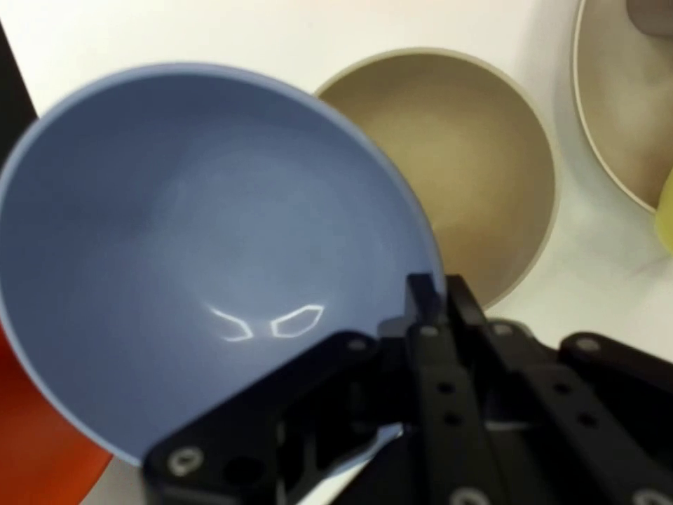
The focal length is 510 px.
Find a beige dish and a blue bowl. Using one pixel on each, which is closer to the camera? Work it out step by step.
Beige dish: at (442, 109), depth: about 29.3 cm
Blue bowl: at (211, 236), depth: about 22.7 cm
Depths: 22.7 < 29.3
Closer to the camera: blue bowl
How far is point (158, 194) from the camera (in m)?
0.208
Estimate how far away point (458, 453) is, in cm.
7.8
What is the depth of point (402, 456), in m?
0.088
